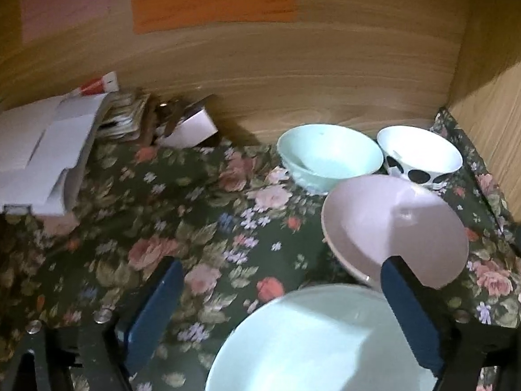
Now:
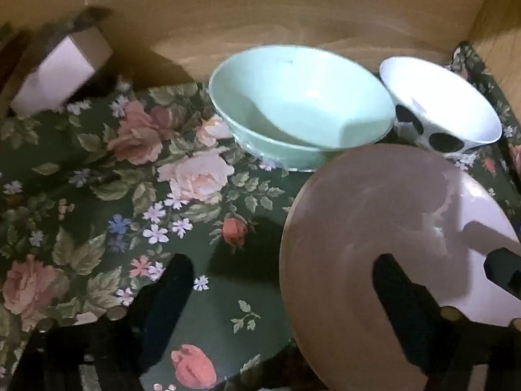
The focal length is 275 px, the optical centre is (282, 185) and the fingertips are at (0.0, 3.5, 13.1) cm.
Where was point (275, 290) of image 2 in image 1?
[318, 249]
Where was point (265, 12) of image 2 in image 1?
[306, 102]
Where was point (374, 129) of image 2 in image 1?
[370, 168]
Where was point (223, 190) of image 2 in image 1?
[287, 204]
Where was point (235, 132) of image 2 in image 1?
[293, 171]
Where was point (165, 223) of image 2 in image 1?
[254, 219]
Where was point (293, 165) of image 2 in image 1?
[325, 190]
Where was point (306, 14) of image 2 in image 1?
[331, 103]
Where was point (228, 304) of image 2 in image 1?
[292, 256]
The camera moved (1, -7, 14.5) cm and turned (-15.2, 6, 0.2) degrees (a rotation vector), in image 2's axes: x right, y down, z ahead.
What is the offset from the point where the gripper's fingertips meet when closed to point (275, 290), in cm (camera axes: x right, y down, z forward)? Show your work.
Match in image 1: (318, 249)
Lens distortion: small
Corrected for the turn = (318, 249) rotated by (15.2, -6, -0.2) degrees = (288, 175)
Parallax in y = 175 − 290 = -115 px
Pixels from centre = 175 − 185 = -10 px
Depth = (focal length × move down − pixels from centre × move ahead) / parallax = (275 × (-7) − (-10) × 14.5) / (-115) = (-1925 − (-145)) / (-115) = -1780 / (-115) = 15.5 cm
Right of the camera ≈ -0.4 cm
Down from the camera ≈ 6.3 cm
Offset = (right, down, depth) − fingertips = (-0.4, 6.3, 15.5) − (0.0, 3.5, 13.1) = (-0.4, 2.8, 2.4) cm
Between the fingers? no
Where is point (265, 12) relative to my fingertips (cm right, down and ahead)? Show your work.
Match in image 1: (306, 102)
Lens distortion: too large to triangulate
Depth by eye ≈ 21.2 cm
Right of the camera ≈ -1.5 cm
Down from the camera ≈ -15.5 cm
Offset = (right, down, depth) − fingertips = (-1.5, -15.5, 21.2) − (0.0, 3.5, 13.1) = (-1.5, -19.0, 8.1) cm
Between the fingers? no
